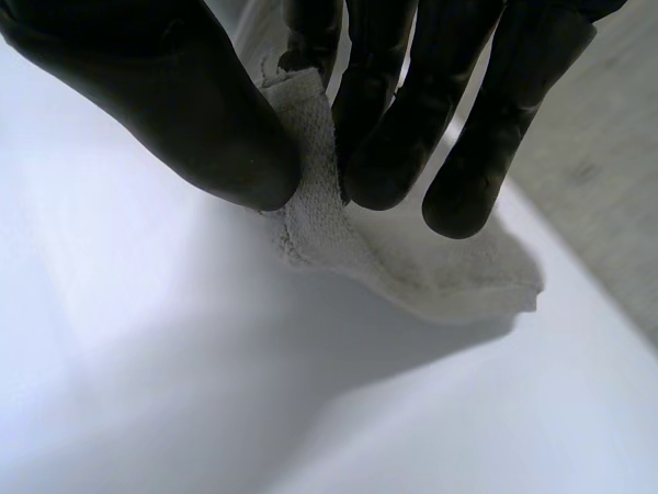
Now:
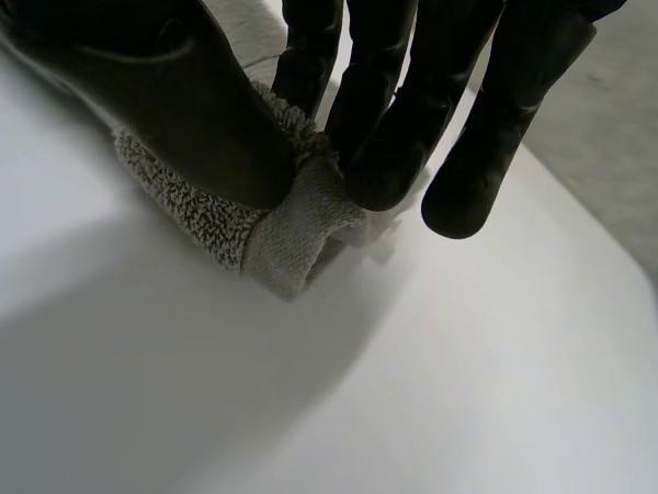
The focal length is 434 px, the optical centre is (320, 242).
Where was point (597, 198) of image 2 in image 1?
out of view
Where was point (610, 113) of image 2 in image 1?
out of view
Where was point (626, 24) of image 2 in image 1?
out of view
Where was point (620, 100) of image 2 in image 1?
out of view
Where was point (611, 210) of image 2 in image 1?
out of view
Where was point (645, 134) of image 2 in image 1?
out of view
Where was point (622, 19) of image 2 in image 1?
out of view
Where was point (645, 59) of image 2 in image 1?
out of view
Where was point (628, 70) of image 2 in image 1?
out of view
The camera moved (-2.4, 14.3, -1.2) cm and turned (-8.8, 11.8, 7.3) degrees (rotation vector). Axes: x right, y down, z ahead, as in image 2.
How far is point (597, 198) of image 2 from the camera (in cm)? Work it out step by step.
Match in image 1: out of view, so can't triangulate
Depth ≈ 56.0 cm
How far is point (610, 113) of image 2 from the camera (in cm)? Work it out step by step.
Match in image 1: out of view, so can't triangulate
Depth ≈ 52.3 cm
